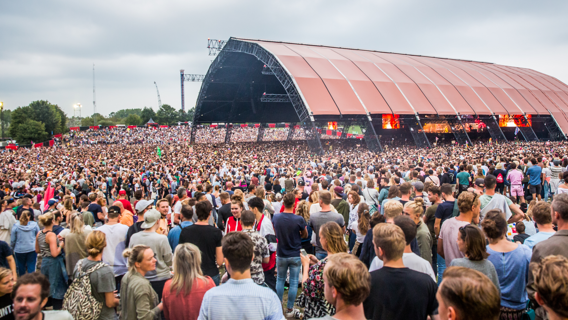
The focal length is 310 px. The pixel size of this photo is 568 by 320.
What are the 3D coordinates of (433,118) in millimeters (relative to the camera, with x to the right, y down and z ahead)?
(14862, -4113, 31226)

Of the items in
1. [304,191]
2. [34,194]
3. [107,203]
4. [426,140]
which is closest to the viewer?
[304,191]

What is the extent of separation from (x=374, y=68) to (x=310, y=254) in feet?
104

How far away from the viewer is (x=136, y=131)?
235 feet

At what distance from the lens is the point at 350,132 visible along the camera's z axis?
71973mm

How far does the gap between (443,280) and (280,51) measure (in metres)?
29.9

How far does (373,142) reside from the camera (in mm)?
29633

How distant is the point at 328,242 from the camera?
323 centimetres

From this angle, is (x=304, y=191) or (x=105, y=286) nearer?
(x=105, y=286)

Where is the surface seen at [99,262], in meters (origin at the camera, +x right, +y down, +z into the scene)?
(-2.08, 1.15, 3.52)

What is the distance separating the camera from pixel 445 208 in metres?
5.10

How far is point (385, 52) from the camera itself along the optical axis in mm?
42700

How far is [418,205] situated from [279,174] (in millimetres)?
10515

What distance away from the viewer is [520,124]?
1402 inches

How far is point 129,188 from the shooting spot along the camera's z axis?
14.7m

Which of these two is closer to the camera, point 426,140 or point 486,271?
point 486,271

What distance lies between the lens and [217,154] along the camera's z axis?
29.2 metres

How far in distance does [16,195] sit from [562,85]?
6151 cm

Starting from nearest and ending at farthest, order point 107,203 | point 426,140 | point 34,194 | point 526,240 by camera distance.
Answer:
point 526,240 < point 34,194 < point 107,203 < point 426,140

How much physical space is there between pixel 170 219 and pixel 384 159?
1468cm

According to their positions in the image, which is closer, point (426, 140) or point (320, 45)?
point (426, 140)

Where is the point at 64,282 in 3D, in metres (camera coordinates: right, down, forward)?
(-3.54, 1.97, 5.04)

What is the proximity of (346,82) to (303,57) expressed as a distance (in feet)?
16.0
